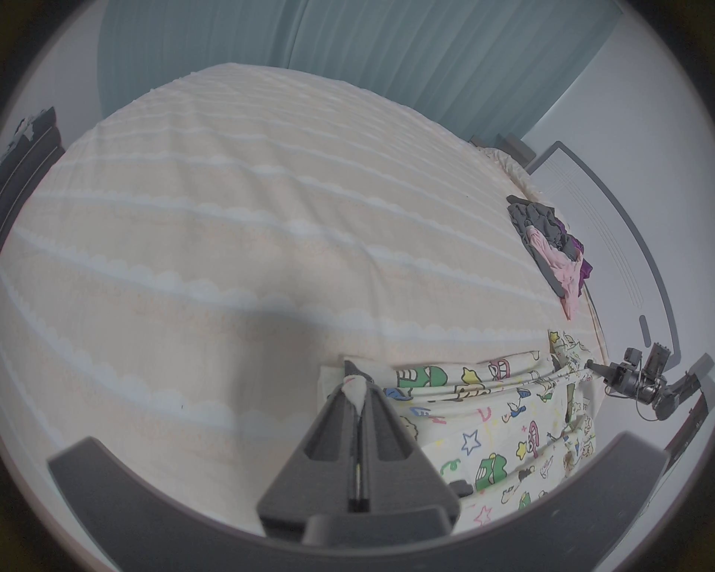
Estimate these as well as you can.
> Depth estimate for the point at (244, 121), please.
8.9 inches
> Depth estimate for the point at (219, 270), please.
4.9 inches
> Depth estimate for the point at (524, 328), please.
9.0 inches
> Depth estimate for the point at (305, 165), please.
8.4 inches
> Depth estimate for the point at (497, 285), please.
9.8 inches
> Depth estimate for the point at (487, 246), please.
11.5 inches
